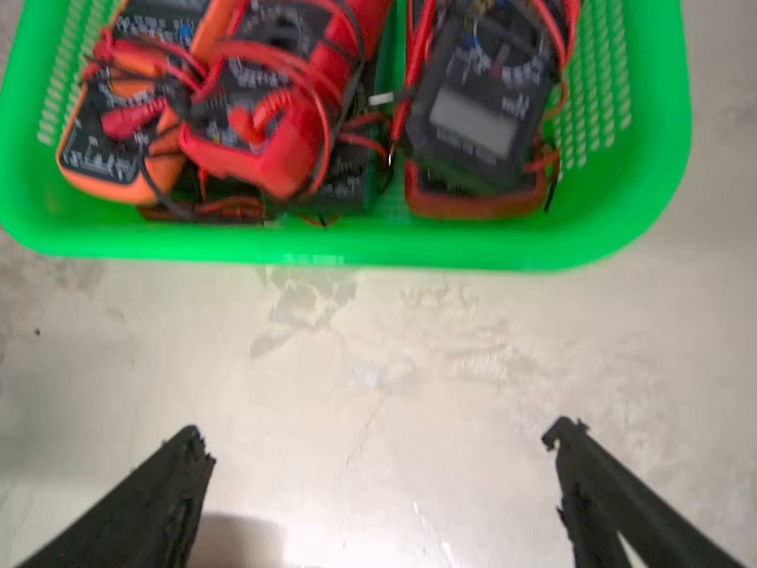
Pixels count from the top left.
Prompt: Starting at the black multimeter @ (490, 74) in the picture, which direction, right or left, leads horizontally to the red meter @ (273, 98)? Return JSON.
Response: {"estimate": "left"}

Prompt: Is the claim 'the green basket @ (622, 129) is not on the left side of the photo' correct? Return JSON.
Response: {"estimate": "yes"}

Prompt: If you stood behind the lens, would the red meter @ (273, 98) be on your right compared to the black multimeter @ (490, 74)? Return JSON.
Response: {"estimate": "no"}

